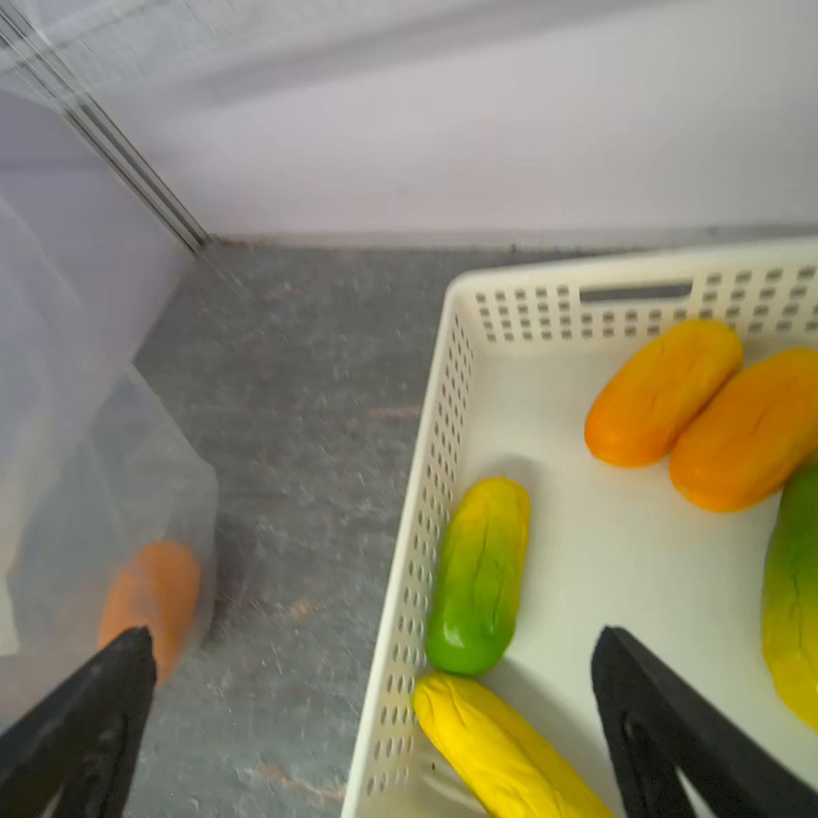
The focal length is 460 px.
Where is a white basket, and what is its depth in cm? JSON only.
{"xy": [645, 564], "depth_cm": 28.5}
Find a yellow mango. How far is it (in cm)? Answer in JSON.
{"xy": [504, 759], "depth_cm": 23.8}
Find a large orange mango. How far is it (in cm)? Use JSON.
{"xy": [667, 382], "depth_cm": 28.6}
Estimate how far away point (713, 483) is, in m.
0.26
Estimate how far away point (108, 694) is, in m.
0.08
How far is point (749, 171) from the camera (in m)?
0.34
